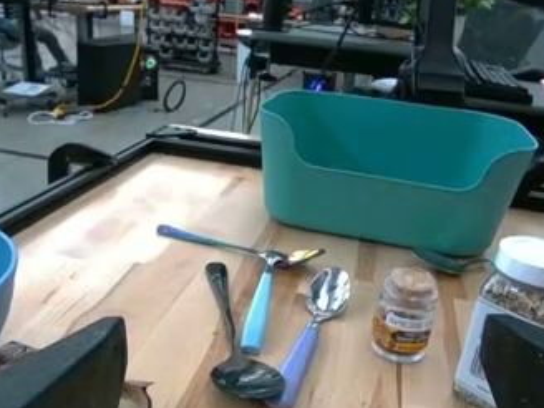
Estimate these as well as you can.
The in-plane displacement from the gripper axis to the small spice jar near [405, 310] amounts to 3 inches to the right and 4 inches down.
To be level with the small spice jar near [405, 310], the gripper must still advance 9 inches.
